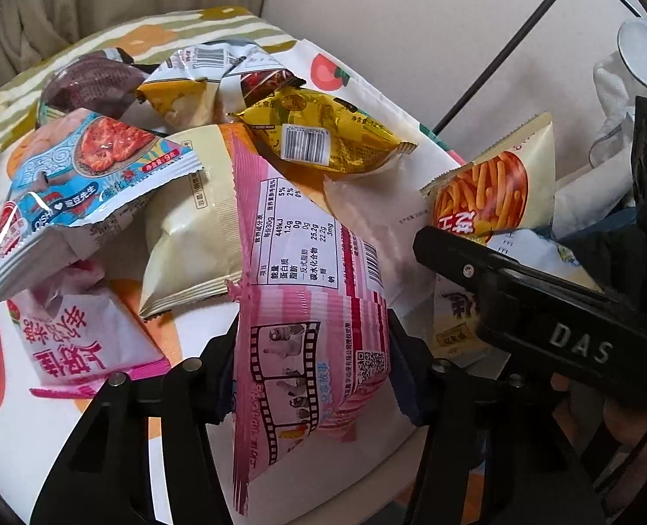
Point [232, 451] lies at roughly 9.9 cm from the camera.
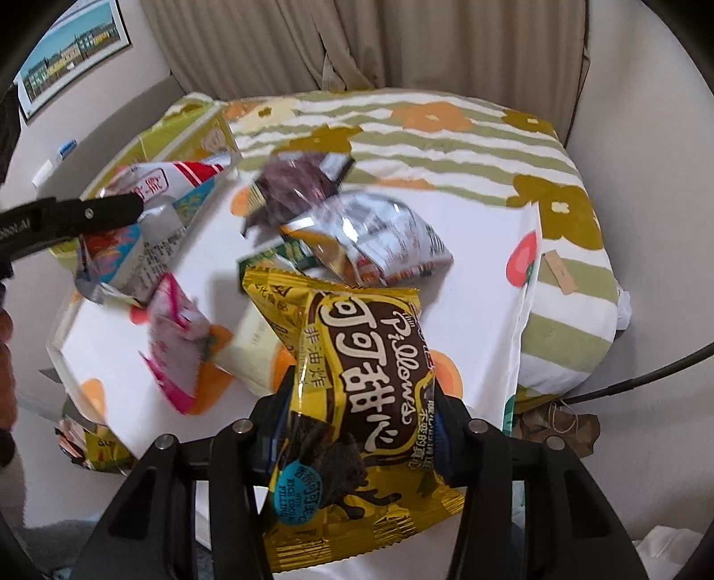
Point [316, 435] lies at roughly 6.7 cm from the camera.
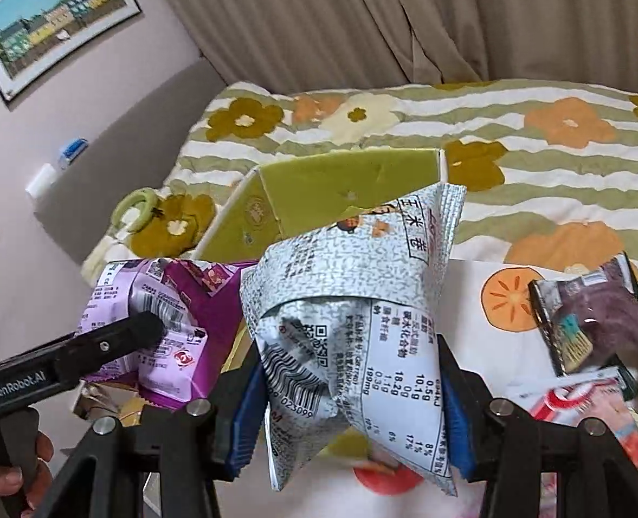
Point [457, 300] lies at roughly 33.3 cm from the camera.
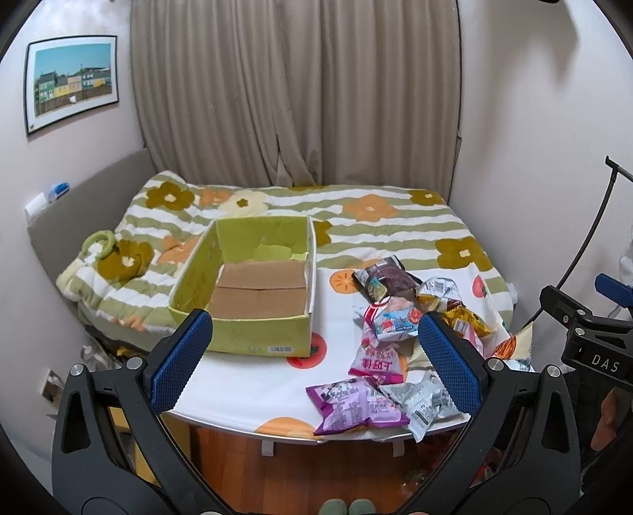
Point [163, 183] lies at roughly 122.2 cm from the camera.
